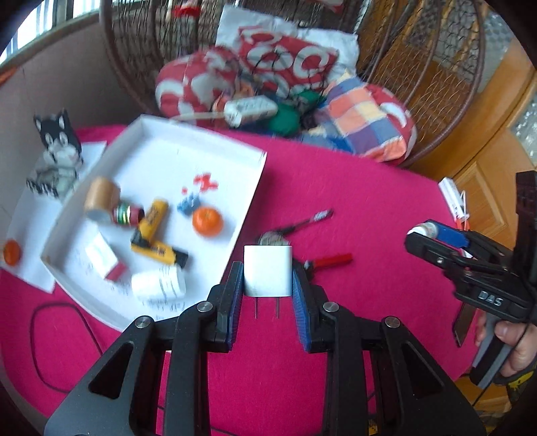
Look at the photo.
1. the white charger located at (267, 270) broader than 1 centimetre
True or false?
True.
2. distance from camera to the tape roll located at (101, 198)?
Estimated at 20.9 centimetres.
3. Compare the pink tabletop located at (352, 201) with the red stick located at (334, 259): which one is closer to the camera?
I'd say the red stick.
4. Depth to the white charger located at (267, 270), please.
Depth: 10.4 centimetres.
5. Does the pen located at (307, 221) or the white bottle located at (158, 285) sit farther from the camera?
That's the pen.
